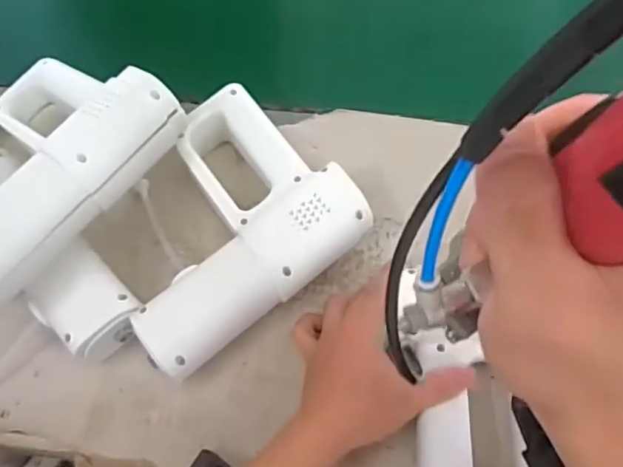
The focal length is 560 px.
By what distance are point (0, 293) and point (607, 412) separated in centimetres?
38.7

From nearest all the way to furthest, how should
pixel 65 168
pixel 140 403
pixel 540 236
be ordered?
pixel 540 236, pixel 65 168, pixel 140 403

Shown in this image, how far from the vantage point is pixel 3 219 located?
0.407m

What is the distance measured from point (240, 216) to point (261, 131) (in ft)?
0.264

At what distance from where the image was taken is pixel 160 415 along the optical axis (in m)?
0.451

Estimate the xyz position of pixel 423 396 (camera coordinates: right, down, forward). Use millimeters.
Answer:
(81, 118, 407)

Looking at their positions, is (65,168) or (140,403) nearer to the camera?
(65,168)

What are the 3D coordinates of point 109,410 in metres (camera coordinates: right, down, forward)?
(-0.162, 0.143, 0.453)

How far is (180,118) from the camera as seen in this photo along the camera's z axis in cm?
46.1

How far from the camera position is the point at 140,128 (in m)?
0.437

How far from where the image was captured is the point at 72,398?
46.1 centimetres

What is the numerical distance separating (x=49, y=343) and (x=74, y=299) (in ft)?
0.226

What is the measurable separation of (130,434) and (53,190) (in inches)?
7.90

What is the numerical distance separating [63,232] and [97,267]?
0.043 metres

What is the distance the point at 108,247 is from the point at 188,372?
0.493ft

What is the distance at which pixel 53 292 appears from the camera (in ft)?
1.434

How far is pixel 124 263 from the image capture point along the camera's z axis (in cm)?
50.7

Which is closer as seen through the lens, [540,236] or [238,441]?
[540,236]

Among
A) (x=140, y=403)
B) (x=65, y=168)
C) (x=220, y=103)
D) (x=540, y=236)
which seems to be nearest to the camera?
(x=540, y=236)

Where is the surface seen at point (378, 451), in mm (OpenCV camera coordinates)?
(52, 170, 438)

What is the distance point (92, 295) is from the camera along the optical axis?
44.2 centimetres

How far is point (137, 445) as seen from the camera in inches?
17.51

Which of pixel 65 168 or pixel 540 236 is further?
pixel 65 168
